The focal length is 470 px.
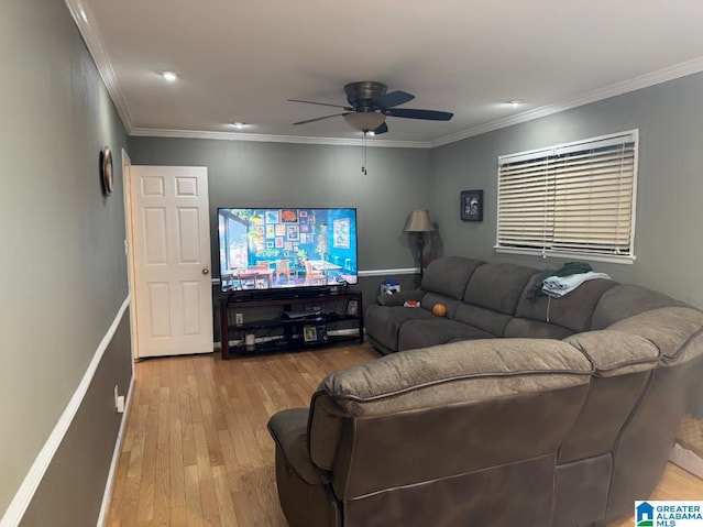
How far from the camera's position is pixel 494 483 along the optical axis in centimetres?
170

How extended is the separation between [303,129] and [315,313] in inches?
79.8

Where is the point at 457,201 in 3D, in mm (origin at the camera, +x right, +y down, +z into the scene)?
(1247, -727, 5548)

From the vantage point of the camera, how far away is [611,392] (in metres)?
1.72

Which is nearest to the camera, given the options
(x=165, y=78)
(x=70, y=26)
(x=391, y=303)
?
(x=70, y=26)

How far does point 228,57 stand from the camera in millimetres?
2788

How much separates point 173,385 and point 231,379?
0.51 metres

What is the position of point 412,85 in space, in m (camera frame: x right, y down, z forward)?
(0.44, -1.29, 3.41)

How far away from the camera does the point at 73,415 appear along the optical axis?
173 cm

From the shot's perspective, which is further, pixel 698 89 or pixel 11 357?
pixel 698 89

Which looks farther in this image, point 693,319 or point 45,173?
point 693,319

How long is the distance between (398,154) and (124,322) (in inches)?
146

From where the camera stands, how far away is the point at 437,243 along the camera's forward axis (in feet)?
19.6

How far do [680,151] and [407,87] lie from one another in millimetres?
1874

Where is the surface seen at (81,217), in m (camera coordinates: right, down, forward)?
(-1.23, -0.21, 2.14)

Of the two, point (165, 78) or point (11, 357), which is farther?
point (165, 78)

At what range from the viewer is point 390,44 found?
261 centimetres

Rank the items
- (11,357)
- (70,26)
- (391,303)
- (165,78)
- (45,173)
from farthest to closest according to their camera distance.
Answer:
(391,303), (165,78), (70,26), (45,173), (11,357)

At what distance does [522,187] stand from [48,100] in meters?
3.92

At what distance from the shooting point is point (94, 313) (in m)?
2.31

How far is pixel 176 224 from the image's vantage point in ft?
16.1

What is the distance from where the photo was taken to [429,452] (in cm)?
153

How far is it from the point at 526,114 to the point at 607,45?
1.70 m
